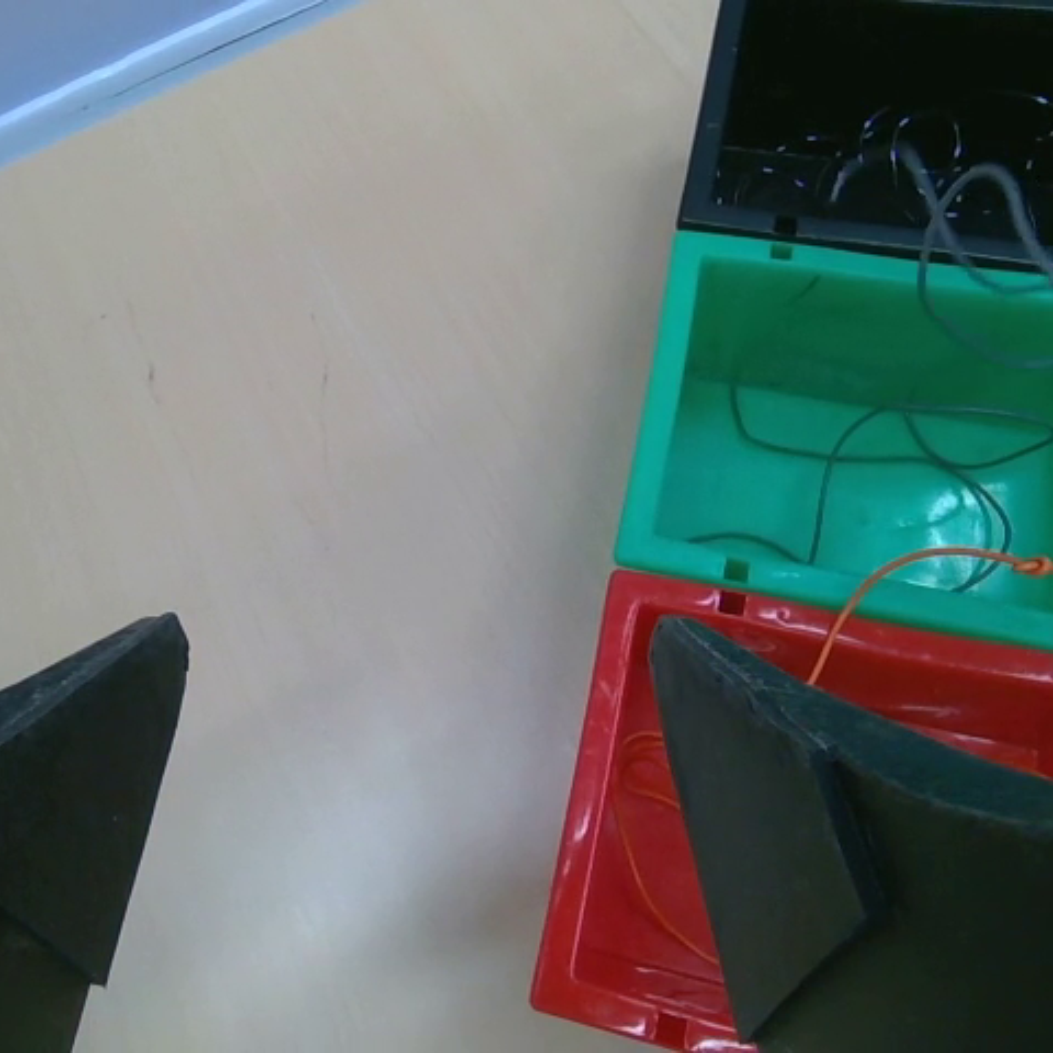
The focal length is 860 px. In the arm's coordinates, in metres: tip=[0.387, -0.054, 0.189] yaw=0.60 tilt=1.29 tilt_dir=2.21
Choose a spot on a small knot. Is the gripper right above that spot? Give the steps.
Small knot: at (1036, 569)
Where the gripper would land: (496, 766)
Gap right in the picture ≈ 0.188 m
Gap up in the picture ≈ 0.059 m
Picture right, in the arm's axes = (cos(yaw), sin(yaw)) = (cos(0.60), sin(0.60)) = (0.825, 0.565)
Picture up, in the arm's axes = (-sin(yaw), cos(yaw)) = (-0.565, 0.825)
Move = gap right * picture right + gap up * picture up = 0.188 * (0.825, 0.565) + 0.059 * (-0.565, 0.825) = (0.122, 0.155) m
New position = tip + move = (0.387, -0.054) + (0.122, 0.155) = (0.509, 0.101) m
Distance to move = sqrt(0.122^2 + 0.155^2) = 0.197 m
Lined up (within 0.02 m)? 0.197 >= 0.02, so no
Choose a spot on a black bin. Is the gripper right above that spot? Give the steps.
Black bin: at (1029, 86)
Where the gripper would land: (496, 766)
Gap right in the picture ≈ 0.213 m
Gap up in the picture ≈ 0.238 m
Picture right, in the arm's axes = (cos(yaw), sin(yaw)) = (cos(0.60), sin(0.60)) = (0.825, 0.565)
Picture up, in the arm's axes = (-sin(yaw), cos(yaw)) = (-0.565, 0.825)
Move = gap right * picture right + gap up * picture up = 0.213 * (0.825, 0.565) + 0.238 * (-0.565, 0.825) = (0.041, 0.317) m
New position = tip + move = (0.387, -0.054) + (0.041, 0.317) = (0.428, 0.263) m
Distance to move = sqrt(0.041^2 + 0.317^2) = 0.320 m
Lined up (within 0.02 m)? 0.320 >= 0.02, so no
